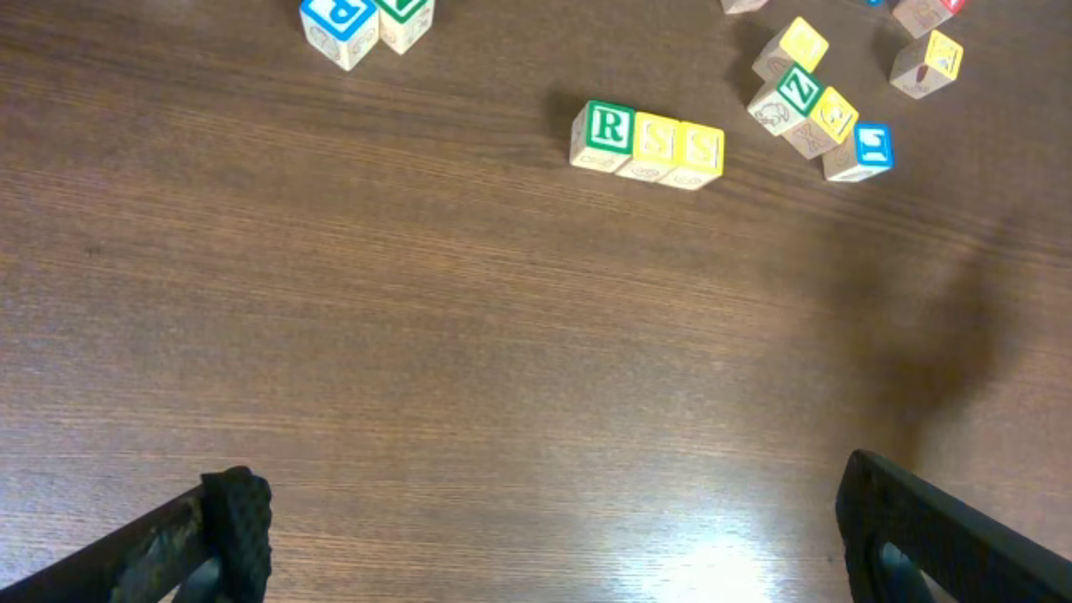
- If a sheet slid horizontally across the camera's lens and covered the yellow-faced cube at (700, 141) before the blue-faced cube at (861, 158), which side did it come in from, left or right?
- left
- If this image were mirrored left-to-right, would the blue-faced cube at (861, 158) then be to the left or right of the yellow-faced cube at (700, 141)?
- left
